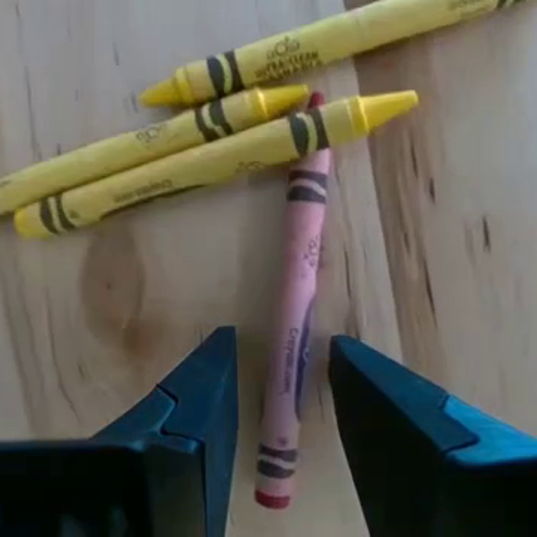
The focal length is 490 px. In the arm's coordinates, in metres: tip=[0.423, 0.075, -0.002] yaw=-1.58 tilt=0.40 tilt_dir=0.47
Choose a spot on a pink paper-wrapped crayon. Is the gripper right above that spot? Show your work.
Pink paper-wrapped crayon: pixel (296, 328)
Going straight down, the gripper lands at: (297, 351)
Error right in the image ≈ -0.001 m
Error up in the image ≈ 0.005 m
Image right, in the arm's axes = (cos(yaw), sin(yaw)) = (cos(-1.58), sin(-1.58)) = (-0.009, -1.000)
Image up, in the arm's axes = (-sin(yaw), cos(yaw)) = (1.000, -0.009)
Move = error right · image right + error up · image up = -0.001 · (-0.009, -1.000) + 0.005 · (1.000, -0.009) = (0.005, 0.001) m
Target = tip + move = (0.423, 0.075) + (0.005, 0.001) = (0.428, 0.076) m
Length of the move = √(0.005² + 0.001²) = 0.005 m
Lined up (within 0.02 m)? 0.005 < 0.02, so yes
